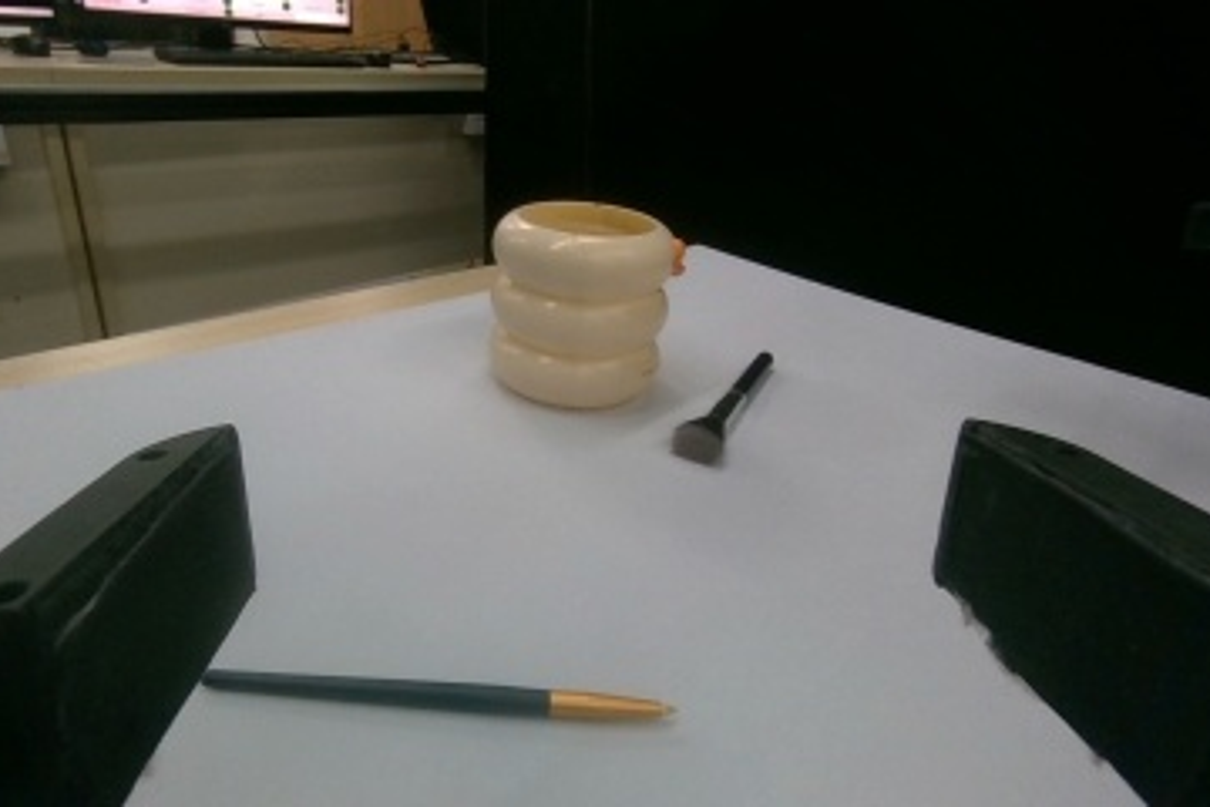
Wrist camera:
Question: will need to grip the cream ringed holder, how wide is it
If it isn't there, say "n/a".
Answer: 9.7 cm

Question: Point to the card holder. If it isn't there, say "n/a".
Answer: n/a

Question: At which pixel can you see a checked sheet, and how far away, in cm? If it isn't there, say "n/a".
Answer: n/a

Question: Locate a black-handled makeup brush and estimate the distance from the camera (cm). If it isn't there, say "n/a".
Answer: (724, 408), 40.3 cm

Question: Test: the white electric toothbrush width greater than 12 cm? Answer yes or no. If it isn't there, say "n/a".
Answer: n/a

